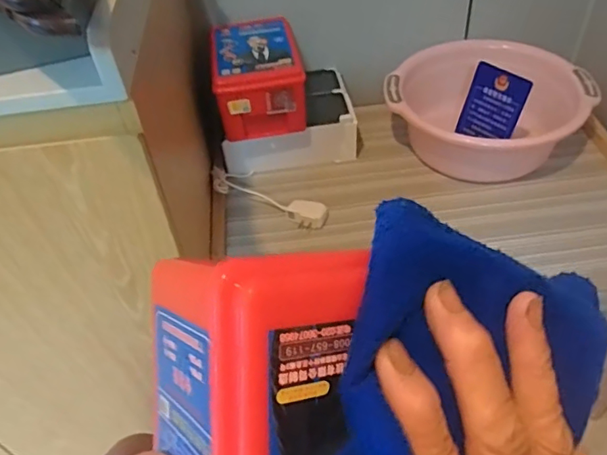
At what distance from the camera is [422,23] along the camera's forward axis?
94.6 centimetres

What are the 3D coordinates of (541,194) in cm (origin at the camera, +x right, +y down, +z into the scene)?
(38.7, -5.2, 84.9)

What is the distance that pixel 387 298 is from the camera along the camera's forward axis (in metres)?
0.174

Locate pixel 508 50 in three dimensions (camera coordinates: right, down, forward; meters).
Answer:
(0.325, -0.278, 0.838)

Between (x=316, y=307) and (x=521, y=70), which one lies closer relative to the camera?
(x=316, y=307)

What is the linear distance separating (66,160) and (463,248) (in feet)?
1.256

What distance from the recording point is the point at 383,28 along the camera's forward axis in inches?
37.50

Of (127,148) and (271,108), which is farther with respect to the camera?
(271,108)

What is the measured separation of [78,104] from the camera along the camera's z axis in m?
0.419

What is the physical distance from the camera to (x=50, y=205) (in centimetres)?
49.1

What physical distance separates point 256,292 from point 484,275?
8.8 cm

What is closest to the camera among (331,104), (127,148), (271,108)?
(127,148)

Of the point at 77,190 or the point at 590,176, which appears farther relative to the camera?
the point at 590,176

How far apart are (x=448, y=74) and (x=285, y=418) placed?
827 mm

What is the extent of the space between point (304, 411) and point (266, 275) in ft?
0.151

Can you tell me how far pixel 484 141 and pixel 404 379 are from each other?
77.4cm

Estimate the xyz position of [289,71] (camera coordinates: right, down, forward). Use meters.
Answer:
(-0.020, -0.229, 0.784)

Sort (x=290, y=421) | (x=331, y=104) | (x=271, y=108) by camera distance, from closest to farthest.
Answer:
1. (x=290, y=421)
2. (x=271, y=108)
3. (x=331, y=104)

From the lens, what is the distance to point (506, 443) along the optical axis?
0.552ft

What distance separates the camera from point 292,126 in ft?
2.779

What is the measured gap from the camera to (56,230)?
1.690 ft

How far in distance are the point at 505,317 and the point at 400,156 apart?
0.761 meters

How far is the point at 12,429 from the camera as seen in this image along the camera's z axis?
2.466ft
